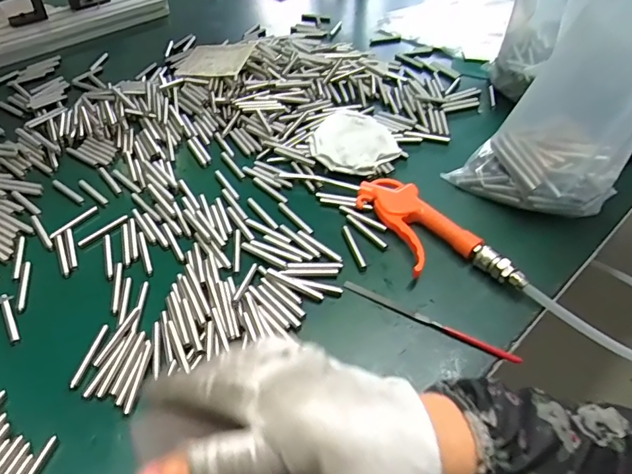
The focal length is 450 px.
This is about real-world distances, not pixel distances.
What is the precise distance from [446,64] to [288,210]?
44.6 centimetres

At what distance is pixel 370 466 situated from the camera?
0.20 m

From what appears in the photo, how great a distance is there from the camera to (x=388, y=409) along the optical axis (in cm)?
22.6

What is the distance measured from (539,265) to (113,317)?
17.18 inches

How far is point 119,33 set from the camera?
32.06 inches

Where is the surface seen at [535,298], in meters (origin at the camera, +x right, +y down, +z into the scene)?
(0.196, 0.055, 0.420)

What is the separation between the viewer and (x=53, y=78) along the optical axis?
2.278 feet

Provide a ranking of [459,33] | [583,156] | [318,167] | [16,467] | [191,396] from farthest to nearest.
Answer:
[459,33] → [318,167] → [583,156] → [16,467] → [191,396]

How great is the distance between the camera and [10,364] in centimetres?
35.8

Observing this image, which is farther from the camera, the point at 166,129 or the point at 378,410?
the point at 166,129

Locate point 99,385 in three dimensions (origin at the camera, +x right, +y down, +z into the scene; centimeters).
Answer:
(-17.4, 12.0, 34.6)

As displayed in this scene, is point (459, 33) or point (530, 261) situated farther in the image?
point (459, 33)

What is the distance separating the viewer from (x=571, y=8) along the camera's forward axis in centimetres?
56.7

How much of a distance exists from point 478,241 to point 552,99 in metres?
0.25

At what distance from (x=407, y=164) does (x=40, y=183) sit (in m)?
0.45

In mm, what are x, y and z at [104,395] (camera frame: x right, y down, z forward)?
(-167, 125, 342)

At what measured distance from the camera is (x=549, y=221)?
0.49m

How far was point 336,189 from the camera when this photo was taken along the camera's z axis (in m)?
0.52

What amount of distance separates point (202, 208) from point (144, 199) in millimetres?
72

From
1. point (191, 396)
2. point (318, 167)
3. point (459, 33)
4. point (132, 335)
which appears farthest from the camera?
point (459, 33)

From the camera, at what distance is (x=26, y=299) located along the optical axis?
40.1cm

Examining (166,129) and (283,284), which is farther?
(166,129)

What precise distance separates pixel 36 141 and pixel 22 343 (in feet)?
1.01
